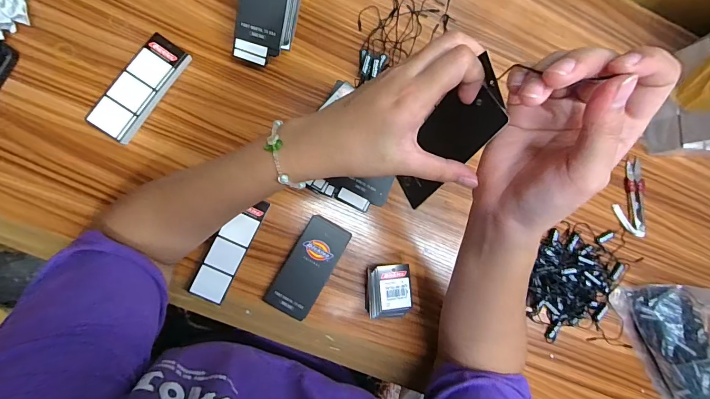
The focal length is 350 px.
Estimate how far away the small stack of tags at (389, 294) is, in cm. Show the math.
Endpoints: (389, 264), (389, 317)
Actual size ≈ 6.2 cm
Size in the image = 317 − 264 = 53 px
Distance from the camera = focal length × actual size ÷ size in the image = 350 × 6.2 ÷ 53 = 40.9 cm
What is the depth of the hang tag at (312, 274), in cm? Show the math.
Endpoints: (334, 223), (282, 312)
Actual size ≈ 11.9 cm
Size in the image = √((334 − 282)² + (312 − 223)²) = 103 px
Distance from the camera = focal length × actual size ÷ size in the image = 350 × 11.9 ÷ 103 = 40.4 cm
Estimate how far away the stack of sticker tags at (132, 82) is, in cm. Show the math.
Endpoints: (172, 43), (104, 133)
Actual size ≈ 12.2 cm
Size in the image = √((172 − 104)² + (133 − 43)²) = 113 px
Distance from the camera = focal length × actual size ÷ size in the image = 350 × 12.2 ÷ 113 = 37.8 cm
